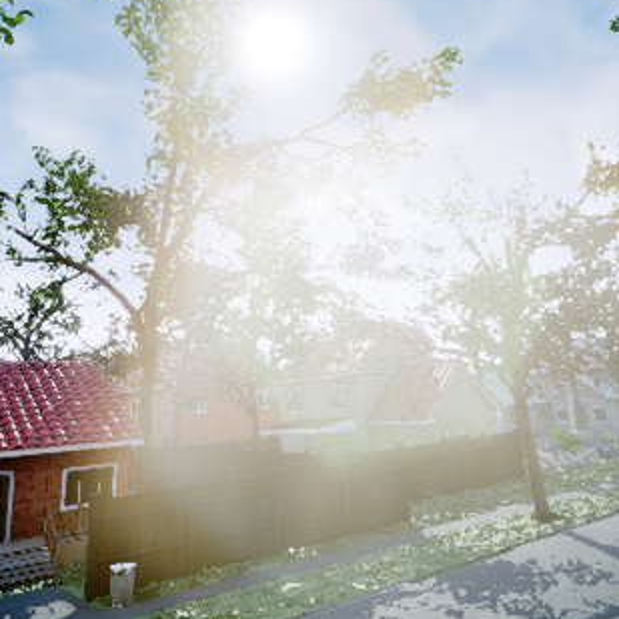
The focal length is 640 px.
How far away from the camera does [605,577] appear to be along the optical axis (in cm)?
1782

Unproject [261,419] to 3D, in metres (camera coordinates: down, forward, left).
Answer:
(8.57, 56.31, 3.85)

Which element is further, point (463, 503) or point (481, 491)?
point (481, 491)

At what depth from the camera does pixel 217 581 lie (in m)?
20.0

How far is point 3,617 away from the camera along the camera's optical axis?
17897 millimetres

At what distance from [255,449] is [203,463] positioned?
357 cm

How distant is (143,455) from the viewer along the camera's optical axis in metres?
36.2

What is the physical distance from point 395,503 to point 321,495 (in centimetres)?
368

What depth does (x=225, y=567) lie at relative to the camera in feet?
69.1

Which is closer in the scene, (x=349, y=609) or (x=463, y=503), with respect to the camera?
(x=349, y=609)

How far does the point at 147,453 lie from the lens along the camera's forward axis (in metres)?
36.4

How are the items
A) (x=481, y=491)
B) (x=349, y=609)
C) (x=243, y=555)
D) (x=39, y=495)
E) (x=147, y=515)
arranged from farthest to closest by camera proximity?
(x=481, y=491)
(x=39, y=495)
(x=243, y=555)
(x=147, y=515)
(x=349, y=609)

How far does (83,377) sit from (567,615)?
21174 mm

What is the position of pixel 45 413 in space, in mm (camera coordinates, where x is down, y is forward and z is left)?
(3625, 25825, 9920)

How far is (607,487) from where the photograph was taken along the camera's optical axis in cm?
3186

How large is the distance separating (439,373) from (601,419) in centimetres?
3184

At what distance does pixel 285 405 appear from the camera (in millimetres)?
47342

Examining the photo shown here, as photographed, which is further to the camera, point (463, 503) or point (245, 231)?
point (245, 231)

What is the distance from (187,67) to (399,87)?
10.2 meters

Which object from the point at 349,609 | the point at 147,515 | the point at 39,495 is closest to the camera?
the point at 349,609

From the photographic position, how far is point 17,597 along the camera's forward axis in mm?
19548

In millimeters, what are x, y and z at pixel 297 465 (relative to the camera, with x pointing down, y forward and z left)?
(6939, 31932, 462)

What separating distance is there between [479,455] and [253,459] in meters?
11.6
